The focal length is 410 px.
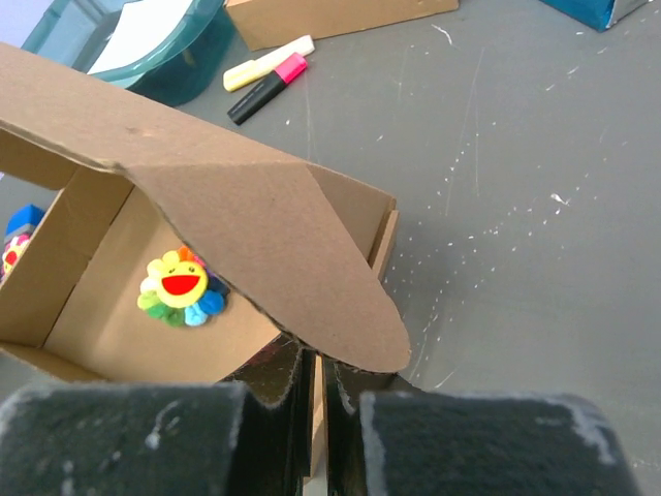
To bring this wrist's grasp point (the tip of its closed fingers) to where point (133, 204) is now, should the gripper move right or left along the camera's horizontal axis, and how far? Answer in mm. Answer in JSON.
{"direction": "left", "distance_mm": 167}

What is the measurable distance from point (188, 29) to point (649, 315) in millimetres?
492

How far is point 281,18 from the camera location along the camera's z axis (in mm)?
461

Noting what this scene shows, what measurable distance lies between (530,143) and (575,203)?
0.206ft

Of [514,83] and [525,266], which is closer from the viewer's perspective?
[525,266]

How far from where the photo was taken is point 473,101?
0.353 m

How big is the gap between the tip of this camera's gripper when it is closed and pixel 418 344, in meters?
0.155

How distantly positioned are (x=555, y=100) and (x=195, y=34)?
377mm

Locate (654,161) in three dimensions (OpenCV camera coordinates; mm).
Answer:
(222, -61, 274)

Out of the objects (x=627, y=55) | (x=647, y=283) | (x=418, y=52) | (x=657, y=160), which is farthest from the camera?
(x=418, y=52)

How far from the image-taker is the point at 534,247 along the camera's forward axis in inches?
11.04

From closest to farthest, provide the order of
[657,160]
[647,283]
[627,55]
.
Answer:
[647,283] → [657,160] → [627,55]

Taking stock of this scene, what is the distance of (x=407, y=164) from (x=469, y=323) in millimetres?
148

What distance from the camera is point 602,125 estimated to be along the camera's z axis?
0.298 m

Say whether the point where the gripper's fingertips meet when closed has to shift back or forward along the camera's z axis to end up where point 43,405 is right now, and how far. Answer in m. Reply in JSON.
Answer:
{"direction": "back", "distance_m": 0.116}

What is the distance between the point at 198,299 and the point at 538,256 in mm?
248

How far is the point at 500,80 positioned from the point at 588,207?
0.143 m

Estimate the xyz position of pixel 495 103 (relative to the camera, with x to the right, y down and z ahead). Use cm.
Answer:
(14.1, -12.6, 34.3)

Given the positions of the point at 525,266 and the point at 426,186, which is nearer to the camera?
the point at 525,266

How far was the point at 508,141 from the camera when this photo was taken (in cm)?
32.3

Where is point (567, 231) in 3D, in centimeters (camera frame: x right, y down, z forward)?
(16.3, -1.3, 27.6)

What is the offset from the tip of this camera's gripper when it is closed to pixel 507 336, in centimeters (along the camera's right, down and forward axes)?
(11.9, 3.5, 11.4)

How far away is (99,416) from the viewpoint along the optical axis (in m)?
0.032

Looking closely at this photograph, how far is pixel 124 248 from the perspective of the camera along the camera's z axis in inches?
13.55

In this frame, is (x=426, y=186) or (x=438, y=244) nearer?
(x=438, y=244)

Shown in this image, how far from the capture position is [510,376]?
0.828ft

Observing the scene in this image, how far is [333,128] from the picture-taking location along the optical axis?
1.322 ft
